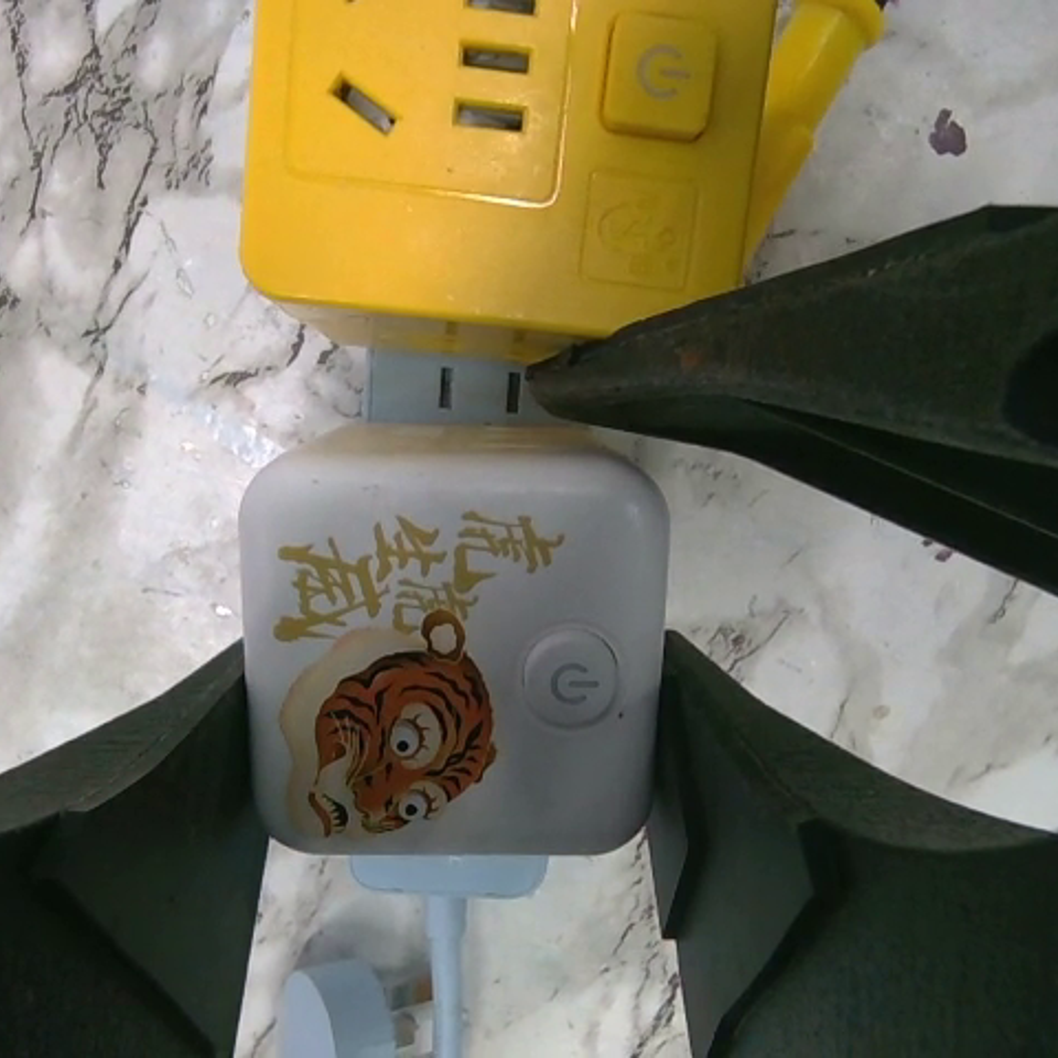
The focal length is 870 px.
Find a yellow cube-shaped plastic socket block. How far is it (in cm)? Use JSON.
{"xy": [488, 177], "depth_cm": 9.9}
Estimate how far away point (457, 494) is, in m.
0.110
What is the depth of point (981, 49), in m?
0.181
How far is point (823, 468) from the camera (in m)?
0.112
